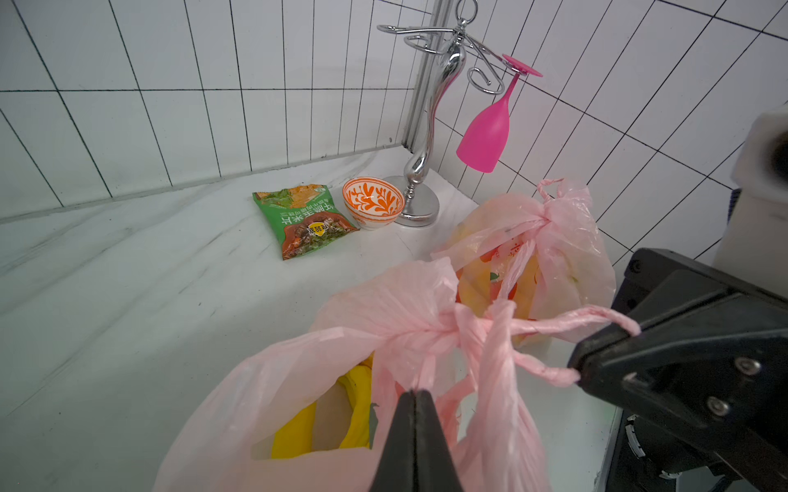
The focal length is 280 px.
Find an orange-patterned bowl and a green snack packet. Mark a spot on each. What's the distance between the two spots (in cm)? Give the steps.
Orange-patterned bowl: at (373, 197), depth ≈ 54.6 cm
Green snack packet: at (302, 214), depth ≈ 46.2 cm
Difference in the image plane ≈ 11.7 cm
Depth difference = 54.6 - 46.2 = 8.4 cm
Distance = sqrt(difference in the image plane^2 + depth difference^2) = sqrt(11.7^2 + 8.4^2) = 14.4 cm
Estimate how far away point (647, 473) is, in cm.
34.7
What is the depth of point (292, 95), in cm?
54.8
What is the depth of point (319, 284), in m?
0.411
